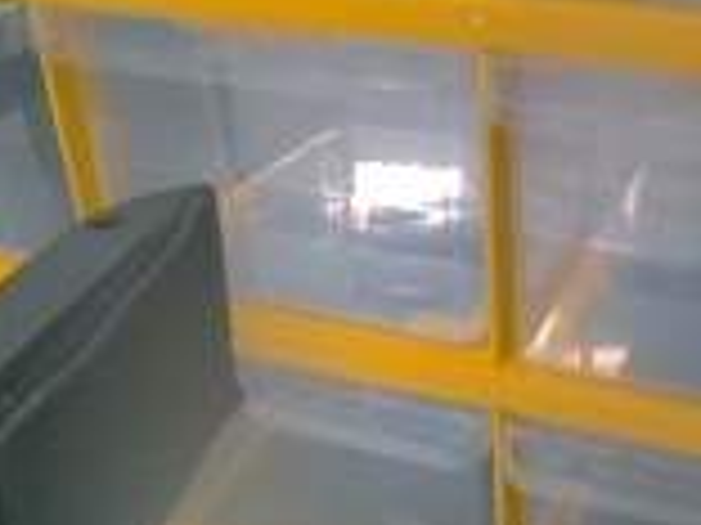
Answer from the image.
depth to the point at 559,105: 19.7cm
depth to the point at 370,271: 25.6cm
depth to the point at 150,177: 27.8cm
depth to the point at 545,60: 19.3cm
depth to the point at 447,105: 21.5cm
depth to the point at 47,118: 27.8cm
